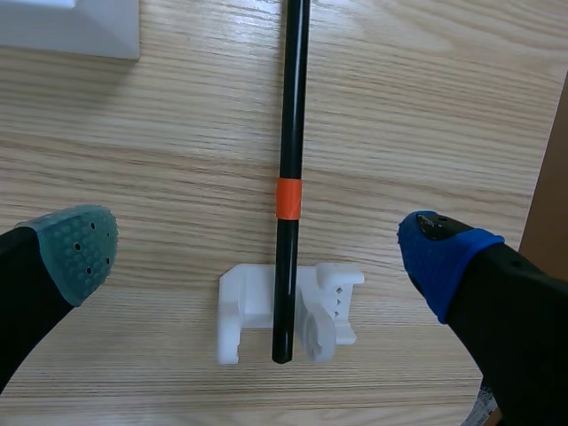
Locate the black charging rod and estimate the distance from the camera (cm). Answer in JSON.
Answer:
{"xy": [290, 133], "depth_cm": 17.7}

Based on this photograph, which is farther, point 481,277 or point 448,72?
point 448,72

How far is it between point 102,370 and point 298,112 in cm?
19.5

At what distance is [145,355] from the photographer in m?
0.216

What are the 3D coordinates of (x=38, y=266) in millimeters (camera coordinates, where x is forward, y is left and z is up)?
(89, 65, -14)

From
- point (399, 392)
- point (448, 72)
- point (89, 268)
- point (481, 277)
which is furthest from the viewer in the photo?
point (399, 392)

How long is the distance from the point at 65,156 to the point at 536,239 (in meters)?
0.315

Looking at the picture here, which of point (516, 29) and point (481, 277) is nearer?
point (481, 277)

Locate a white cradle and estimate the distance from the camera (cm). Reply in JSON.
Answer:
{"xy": [244, 311], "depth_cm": 19.1}

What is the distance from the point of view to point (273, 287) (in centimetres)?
20.2

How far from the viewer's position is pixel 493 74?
21.5cm

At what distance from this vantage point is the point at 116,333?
8.23 inches

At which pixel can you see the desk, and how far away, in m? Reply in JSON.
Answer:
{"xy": [132, 133], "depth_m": 0.185}

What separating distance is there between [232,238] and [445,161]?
0.471ft

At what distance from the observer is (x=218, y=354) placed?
0.158m

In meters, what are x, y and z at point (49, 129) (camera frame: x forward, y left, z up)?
(0.177, 0.124, 0.042)

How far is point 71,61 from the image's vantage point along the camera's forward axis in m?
0.172

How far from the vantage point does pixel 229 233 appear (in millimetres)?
208

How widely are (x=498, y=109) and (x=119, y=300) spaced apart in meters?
0.264

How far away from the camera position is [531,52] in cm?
21.6
